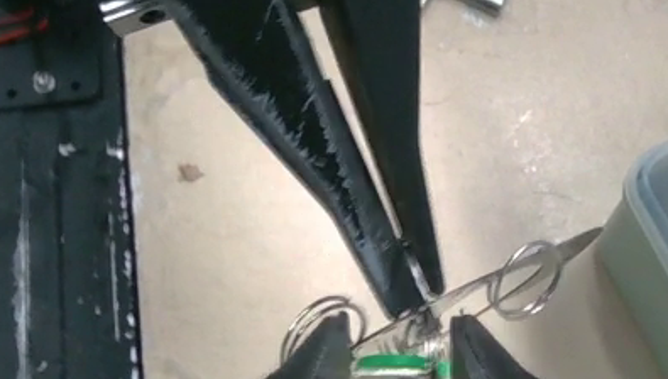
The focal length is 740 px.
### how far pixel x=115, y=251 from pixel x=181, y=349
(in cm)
Around 7.4 cm

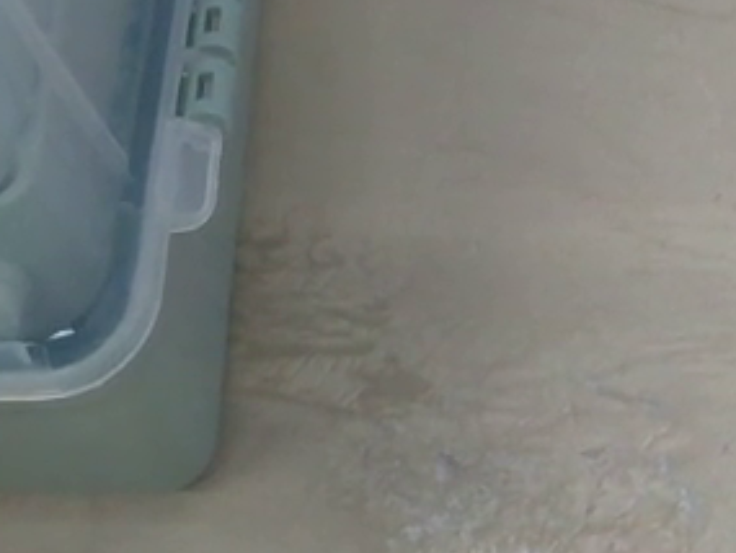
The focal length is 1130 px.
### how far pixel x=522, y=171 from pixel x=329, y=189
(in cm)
Around 6.2 cm

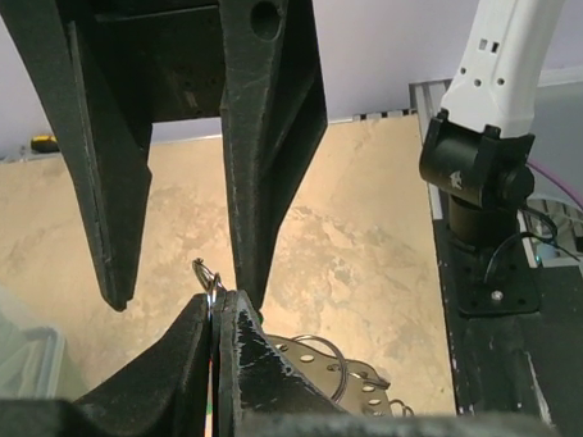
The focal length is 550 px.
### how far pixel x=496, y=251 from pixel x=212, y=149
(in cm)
Around 43.0 cm

